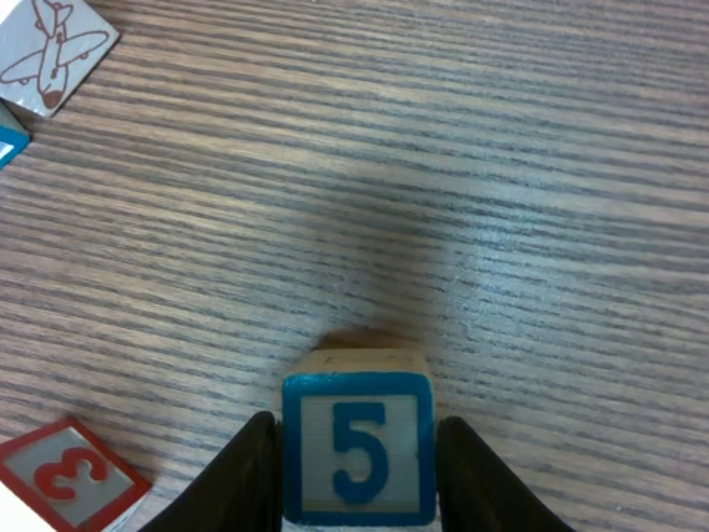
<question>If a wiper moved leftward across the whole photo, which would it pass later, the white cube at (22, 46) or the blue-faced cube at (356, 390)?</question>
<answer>The white cube</answer>
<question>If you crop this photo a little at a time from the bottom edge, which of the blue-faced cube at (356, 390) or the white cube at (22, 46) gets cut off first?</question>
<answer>The blue-faced cube</answer>
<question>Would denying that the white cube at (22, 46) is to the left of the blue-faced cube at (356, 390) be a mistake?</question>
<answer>Yes</answer>
